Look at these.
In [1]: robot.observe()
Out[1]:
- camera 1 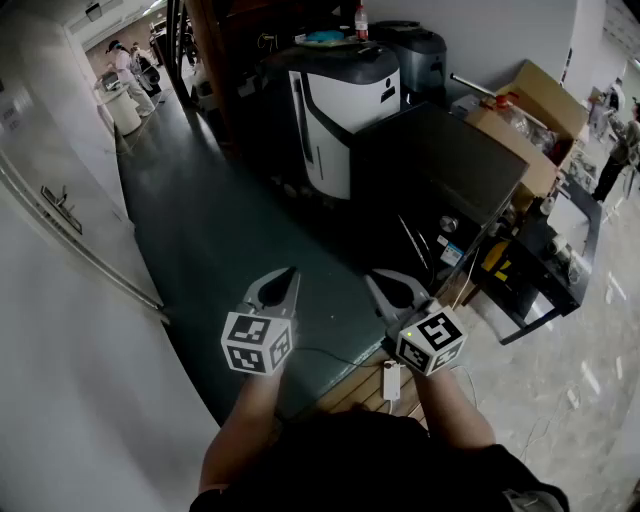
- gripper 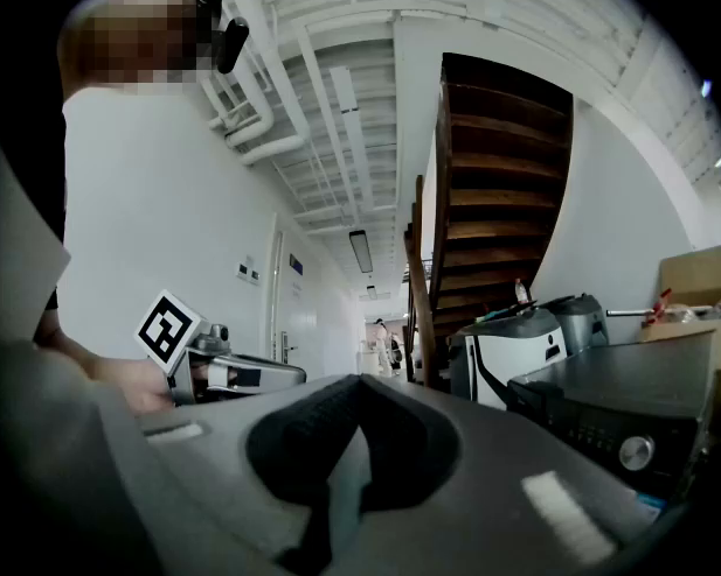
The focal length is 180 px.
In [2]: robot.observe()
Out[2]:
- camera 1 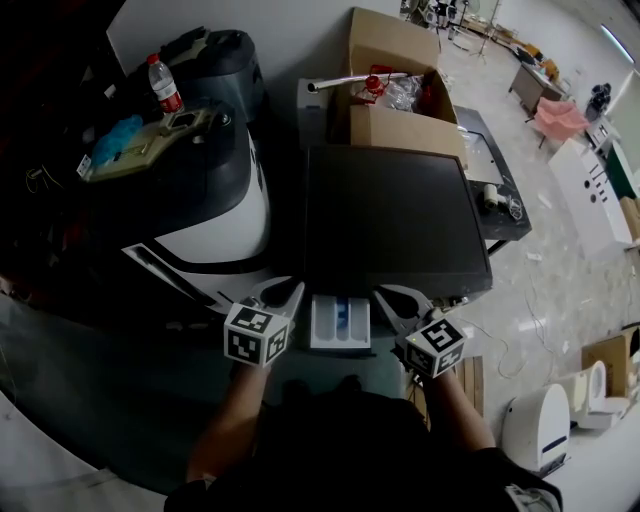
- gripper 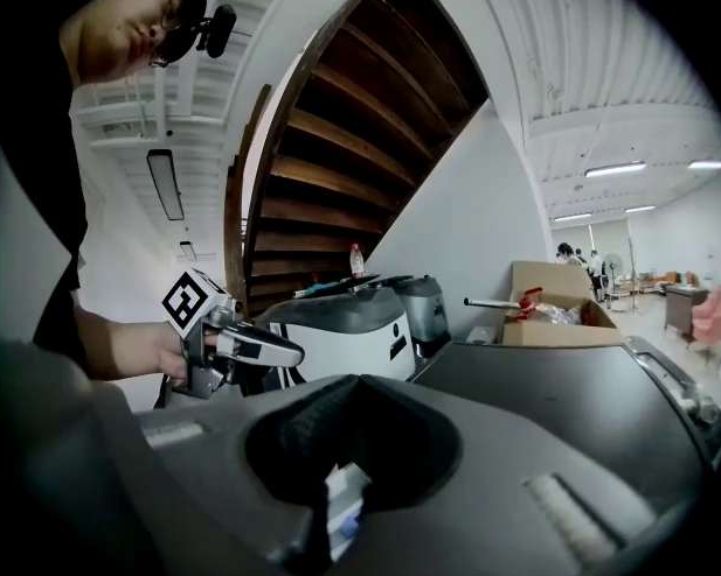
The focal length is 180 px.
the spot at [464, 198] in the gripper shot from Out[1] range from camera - 117cm
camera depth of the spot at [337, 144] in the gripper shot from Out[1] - 105cm
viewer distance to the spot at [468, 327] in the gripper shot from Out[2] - 141cm
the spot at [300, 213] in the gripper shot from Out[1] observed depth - 175cm
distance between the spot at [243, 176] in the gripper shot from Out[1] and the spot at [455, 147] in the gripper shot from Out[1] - 154cm
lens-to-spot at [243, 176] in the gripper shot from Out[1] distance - 99cm
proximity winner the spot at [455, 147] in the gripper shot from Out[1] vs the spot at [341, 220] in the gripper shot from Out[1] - The spot at [455, 147] in the gripper shot from Out[1]
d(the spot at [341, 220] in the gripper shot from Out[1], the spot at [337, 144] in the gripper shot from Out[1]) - 106cm
